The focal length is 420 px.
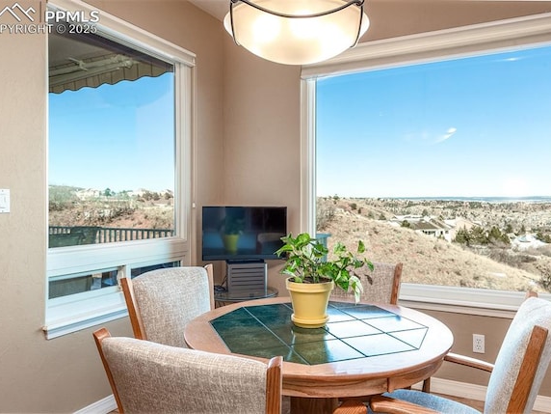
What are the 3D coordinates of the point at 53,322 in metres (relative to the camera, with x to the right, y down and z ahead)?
(-1.14, 0.59, 2.19)

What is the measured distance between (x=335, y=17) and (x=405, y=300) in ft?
6.51

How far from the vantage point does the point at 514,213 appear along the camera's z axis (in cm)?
266

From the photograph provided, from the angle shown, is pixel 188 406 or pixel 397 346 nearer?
pixel 188 406

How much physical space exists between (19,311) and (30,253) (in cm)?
28

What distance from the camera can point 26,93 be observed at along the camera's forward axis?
81.8 inches

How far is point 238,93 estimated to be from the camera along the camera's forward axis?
138 inches

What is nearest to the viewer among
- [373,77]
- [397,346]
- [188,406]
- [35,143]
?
[188,406]

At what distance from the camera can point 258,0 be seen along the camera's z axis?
1600mm

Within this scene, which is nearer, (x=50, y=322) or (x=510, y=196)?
(x=50, y=322)

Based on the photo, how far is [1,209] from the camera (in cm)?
197

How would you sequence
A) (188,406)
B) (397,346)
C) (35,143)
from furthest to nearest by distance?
(35,143), (397,346), (188,406)

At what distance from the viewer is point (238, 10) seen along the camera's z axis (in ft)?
5.38

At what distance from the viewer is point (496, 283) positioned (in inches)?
106

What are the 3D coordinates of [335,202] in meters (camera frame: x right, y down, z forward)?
(0.47, -0.04, 3.24)

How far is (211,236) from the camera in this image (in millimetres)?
3079

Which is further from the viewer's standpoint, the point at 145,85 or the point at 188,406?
the point at 145,85

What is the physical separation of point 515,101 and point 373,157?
0.98m

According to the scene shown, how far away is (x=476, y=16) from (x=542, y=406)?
2.42 meters

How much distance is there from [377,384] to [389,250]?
6.13 feet

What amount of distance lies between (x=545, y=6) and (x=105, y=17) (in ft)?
8.49

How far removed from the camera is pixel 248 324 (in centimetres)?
176

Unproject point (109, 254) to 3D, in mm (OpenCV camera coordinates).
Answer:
(-1002, 285, 2560)
